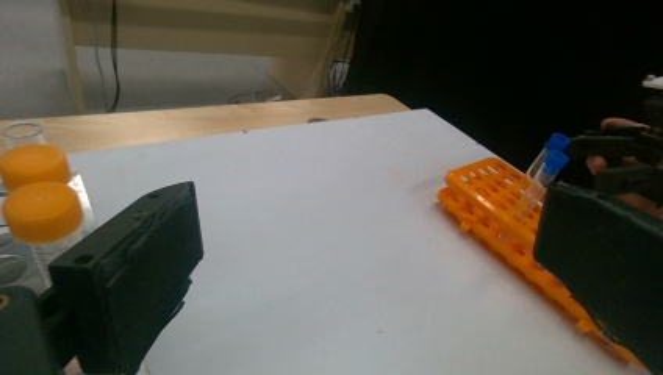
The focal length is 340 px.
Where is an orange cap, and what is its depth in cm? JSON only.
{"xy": [43, 211], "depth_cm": 11.1}
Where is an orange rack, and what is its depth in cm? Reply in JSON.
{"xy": [479, 196], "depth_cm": 36.6}
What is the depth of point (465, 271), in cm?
34.0
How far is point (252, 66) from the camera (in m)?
2.357
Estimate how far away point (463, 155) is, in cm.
54.7
